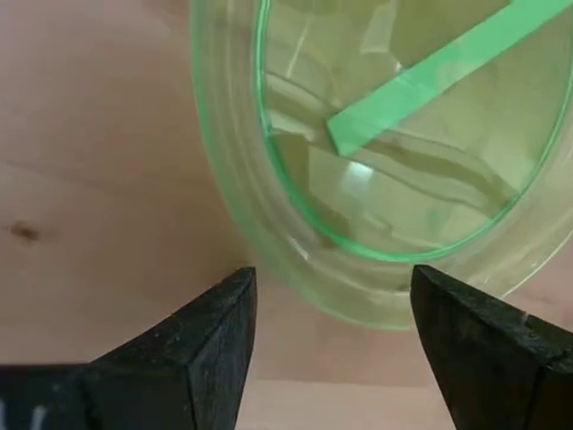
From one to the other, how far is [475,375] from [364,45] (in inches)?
3.24

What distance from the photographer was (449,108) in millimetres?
118

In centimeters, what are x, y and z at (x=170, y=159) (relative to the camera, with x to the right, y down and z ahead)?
(-2.7, -1.3, 9.1)

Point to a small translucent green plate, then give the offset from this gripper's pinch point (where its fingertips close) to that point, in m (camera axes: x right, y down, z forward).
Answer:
(414, 133), offset (0.025, -0.045, 0.007)

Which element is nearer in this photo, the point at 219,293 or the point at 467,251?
the point at 219,293

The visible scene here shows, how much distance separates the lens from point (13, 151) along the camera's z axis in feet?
0.260

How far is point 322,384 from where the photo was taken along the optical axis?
0.132 m

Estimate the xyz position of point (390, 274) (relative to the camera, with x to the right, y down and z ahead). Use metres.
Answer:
(0.035, 0.020, 0.129)

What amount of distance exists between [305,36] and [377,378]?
0.119 meters

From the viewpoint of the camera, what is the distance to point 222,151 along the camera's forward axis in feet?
0.313

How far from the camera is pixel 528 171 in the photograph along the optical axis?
0.465ft

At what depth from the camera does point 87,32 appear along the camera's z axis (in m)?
0.078

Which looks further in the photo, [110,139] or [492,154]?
[492,154]

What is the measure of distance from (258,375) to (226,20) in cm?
9.9

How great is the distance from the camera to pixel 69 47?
7.8 cm

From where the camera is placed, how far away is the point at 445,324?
0.272 ft

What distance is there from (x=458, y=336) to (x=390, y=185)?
0.053 meters

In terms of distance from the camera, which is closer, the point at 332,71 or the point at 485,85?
the point at 332,71
